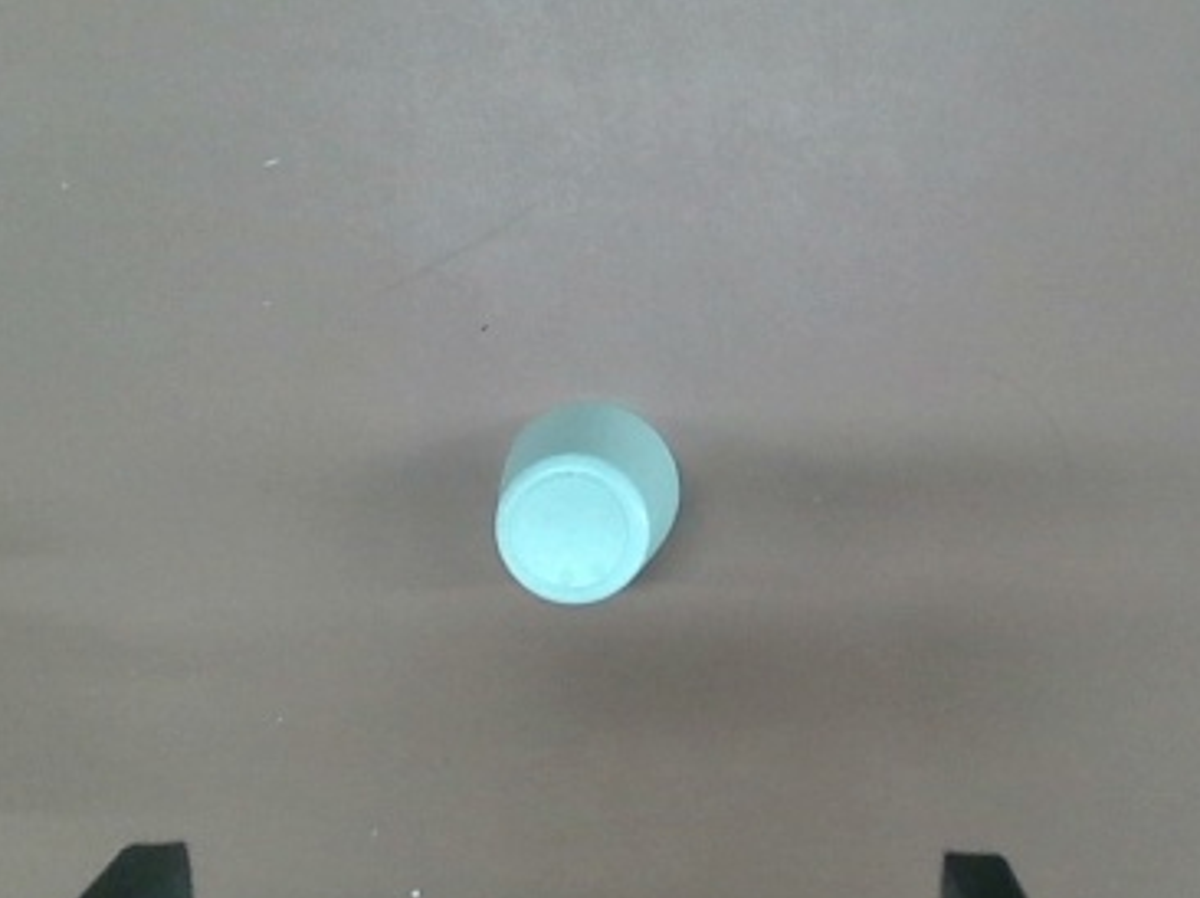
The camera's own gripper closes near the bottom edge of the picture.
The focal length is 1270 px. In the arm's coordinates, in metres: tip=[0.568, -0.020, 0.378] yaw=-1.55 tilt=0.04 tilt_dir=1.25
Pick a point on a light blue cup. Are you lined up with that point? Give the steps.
Light blue cup: pixel (585, 512)
Going straight down, the gripper lands at: (659, 484)
Gap right in the picture ≈ -0.026 m
Gap up in the picture ≈ -0.003 m
Picture right, in the arm's axes = (cos(yaw), sin(yaw)) = (cos(-1.55), sin(-1.55)) = (0.021, -1.000)
Picture up, in the arm's axes = (-sin(yaw), cos(yaw)) = (1.000, 0.021)
Move = gap right × picture right + gap up × picture up = -0.026 × (0.021, -1.000) + (-0.003) × (1.000, 0.021) = (-0.004, 0.026) m
New position = tip + move = (0.568, -0.020) + (-0.004, 0.026) = (0.564, 0.006) m
Length of the move = √((-0.004)² + 0.026²) = 0.026 m
Lined up (within 0.02 m)? 0.026 ≥ 0.02, so no
